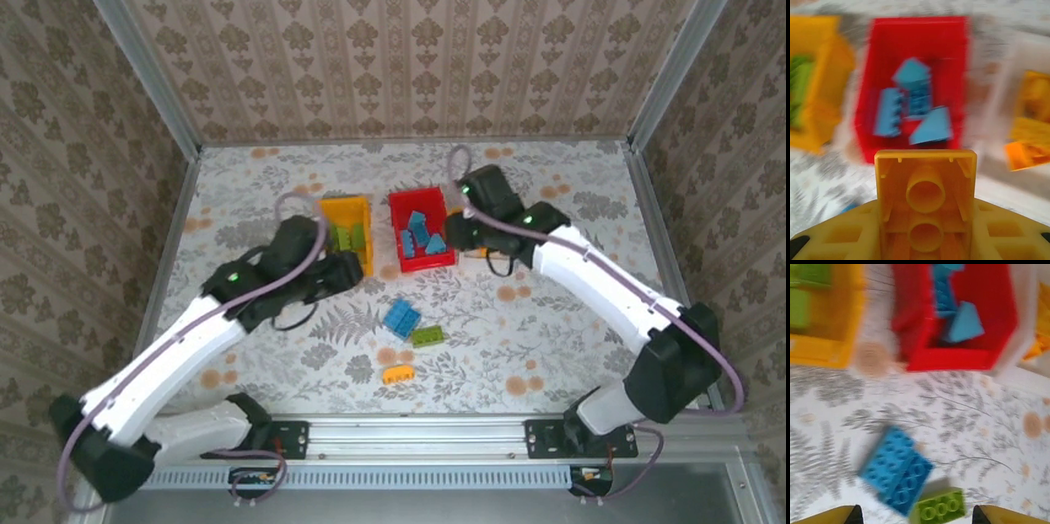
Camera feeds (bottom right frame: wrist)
L/R offset to the green lego near [937, 508] from the tips?
A. left 1.0 in
B. right 1.0 in
B

What is the fingertip distance to the loose blue lego near [896, 471]?
A. 8.2 in
B. 15.0 in
A

How far forward must the end effector still travel before its fingertips come level with the green lego near [937, 508]?
A. 24.3 in
B. 6.8 in
C. 12.9 in
B

